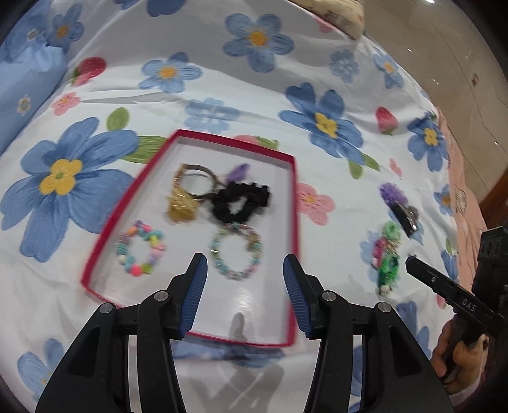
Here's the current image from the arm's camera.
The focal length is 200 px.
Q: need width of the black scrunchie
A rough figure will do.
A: 3 inches.
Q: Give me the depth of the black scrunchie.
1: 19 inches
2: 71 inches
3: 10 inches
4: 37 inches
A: 3: 10 inches
